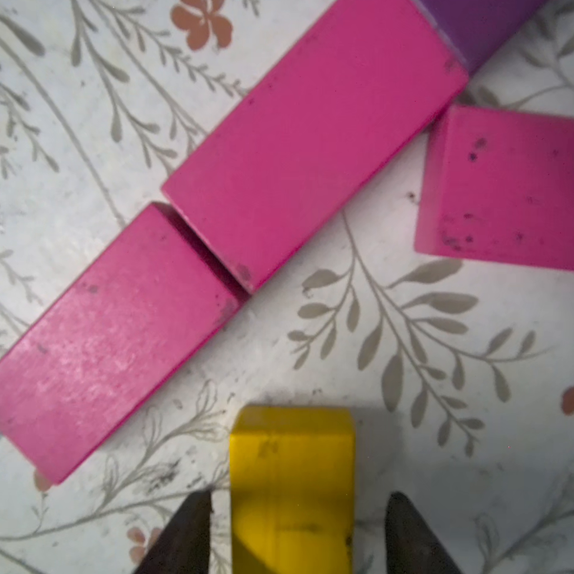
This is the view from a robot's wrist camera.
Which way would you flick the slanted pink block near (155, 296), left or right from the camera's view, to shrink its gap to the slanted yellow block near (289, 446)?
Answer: Right.
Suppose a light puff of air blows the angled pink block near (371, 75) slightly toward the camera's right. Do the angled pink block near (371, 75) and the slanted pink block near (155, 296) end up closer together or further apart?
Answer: Further apart.
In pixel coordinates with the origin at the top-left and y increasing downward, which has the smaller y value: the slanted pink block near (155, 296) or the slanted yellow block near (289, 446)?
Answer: The slanted pink block.
